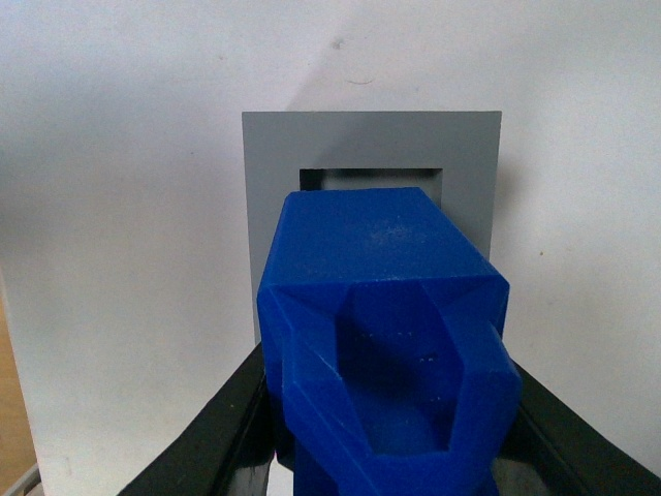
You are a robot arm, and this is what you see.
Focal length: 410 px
Operator: Compute the norm of the vector from pixel (x=190, y=112) to pixel (x=570, y=381).
(A) 60 cm
(B) 28 cm
Robot: B
Operator: Report the depth value at pixel (x=43, y=128).
(A) 33 cm
(B) 22 cm
Robot: B
Operator: What's the range from the camera to pixel (x=528, y=119)?
(A) 12 cm
(B) 22 cm
Robot: B
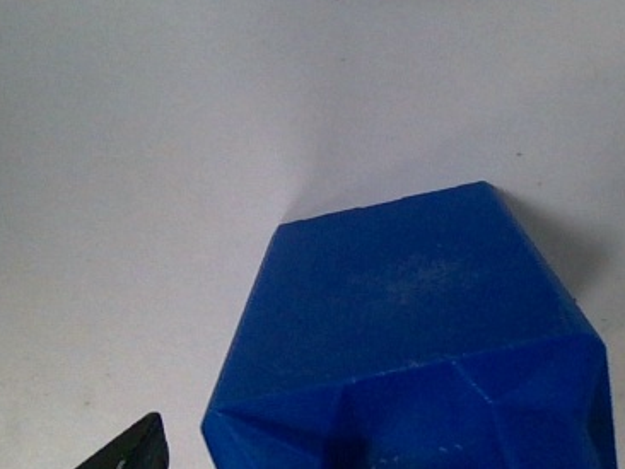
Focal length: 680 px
Operator: Compute the norm of the vector from pixel (x=584, y=384) to pixel (x=308, y=130).
(A) 8 cm
(B) 4 cm
Robot: A
Operator: Report the depth value at pixel (x=202, y=290).
(A) 14 cm
(B) 3 cm
(C) 7 cm
(D) 30 cm
Robot: A
Operator: What's the range from the camera to pixel (x=584, y=384)?
(A) 7 cm
(B) 5 cm
Robot: A
